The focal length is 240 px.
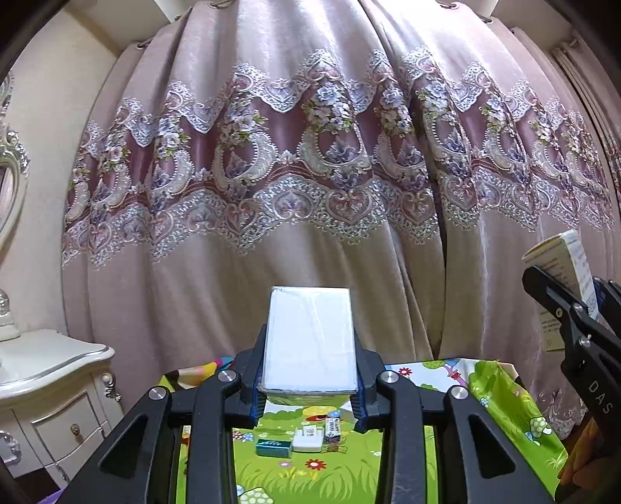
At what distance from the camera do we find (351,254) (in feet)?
2.070

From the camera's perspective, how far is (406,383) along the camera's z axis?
0.238 feet

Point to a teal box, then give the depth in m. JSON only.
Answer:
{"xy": [274, 448], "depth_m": 0.366}

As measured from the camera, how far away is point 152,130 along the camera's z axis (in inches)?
24.59

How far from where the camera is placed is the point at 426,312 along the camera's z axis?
2.151ft

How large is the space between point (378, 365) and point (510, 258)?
74.7 cm

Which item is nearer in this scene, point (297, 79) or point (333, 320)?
point (333, 320)

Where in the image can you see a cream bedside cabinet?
(51, 388)

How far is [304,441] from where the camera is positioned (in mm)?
395

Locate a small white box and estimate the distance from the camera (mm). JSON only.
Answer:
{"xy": [309, 442], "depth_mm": 391}

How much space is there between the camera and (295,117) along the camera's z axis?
0.622 metres

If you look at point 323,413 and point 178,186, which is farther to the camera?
point 178,186

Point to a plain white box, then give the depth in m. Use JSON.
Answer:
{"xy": [311, 337], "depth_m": 0.087}

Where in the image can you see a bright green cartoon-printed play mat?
(505, 407)

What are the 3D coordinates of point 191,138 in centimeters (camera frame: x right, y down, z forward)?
(-38.3, -42.6, 64.2)

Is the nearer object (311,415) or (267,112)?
(311,415)

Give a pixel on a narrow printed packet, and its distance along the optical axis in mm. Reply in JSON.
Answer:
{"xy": [334, 427], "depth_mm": 442}

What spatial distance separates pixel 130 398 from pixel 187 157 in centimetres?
81.3

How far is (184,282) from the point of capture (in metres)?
0.646

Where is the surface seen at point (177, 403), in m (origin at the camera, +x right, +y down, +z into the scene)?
(-0.045, 0.048, 0.065)

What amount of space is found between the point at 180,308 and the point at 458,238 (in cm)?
82.0

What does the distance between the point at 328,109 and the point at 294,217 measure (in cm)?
33.3

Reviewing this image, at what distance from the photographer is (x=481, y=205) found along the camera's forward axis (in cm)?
58.2
